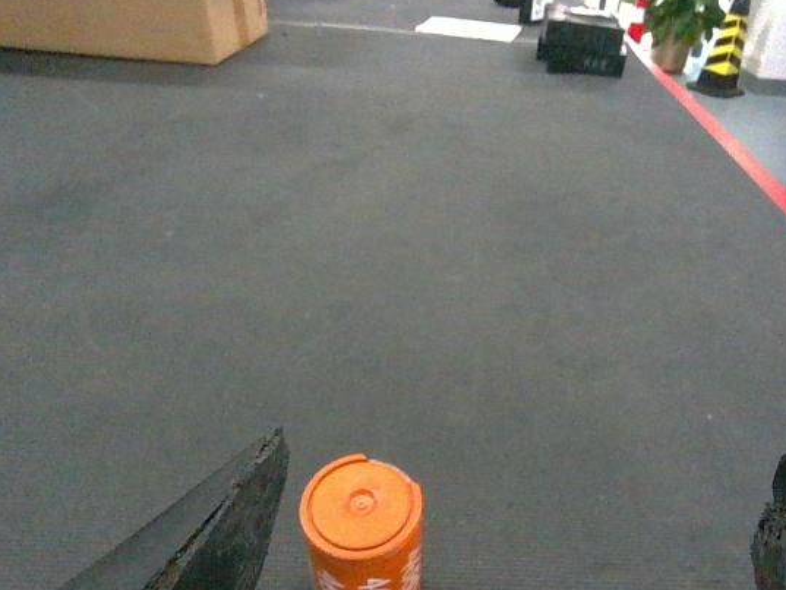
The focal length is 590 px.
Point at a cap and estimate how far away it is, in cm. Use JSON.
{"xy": [363, 551], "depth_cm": 20.6}
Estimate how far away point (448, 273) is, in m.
0.50
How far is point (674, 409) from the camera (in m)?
0.39
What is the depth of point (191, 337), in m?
0.41
